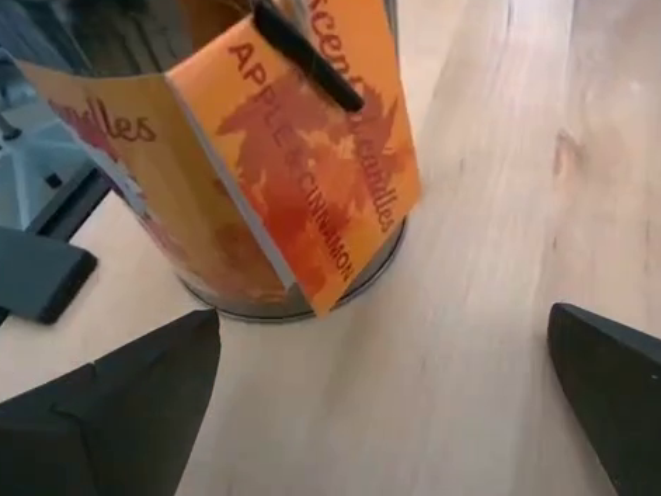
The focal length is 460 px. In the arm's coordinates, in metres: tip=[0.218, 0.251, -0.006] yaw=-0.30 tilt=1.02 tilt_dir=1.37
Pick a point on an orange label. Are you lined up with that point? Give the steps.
Orange label: at (306, 158)
Going straight down, the gripper lands at: (389, 322)
Offset right in the image ≈ -0.008 m
Offset up in the image ≈ 0.000 m
Image right, in the arm's axes = (cos(yaw), sin(yaw)) = (cos(-0.30), sin(-0.30)) = (0.955, -0.296)
Image up, in the arm's axes = (-sin(yaw), cos(yaw)) = (0.296, 0.955)
Move = offset right * image right + offset up * image up = -0.008 * (0.955, -0.296) + 0.000 * (0.296, 0.955) = (-0.008, 0.002) m
Target = tip + move = (0.218, 0.251) + (-0.008, 0.002) = (0.210, 0.253) m
Length of the move = sqrt((-0.008)^2 + 0.002^2) = 0.008 m
Lined up (within 0.02 m)? 0.008 < 0.02, so yes
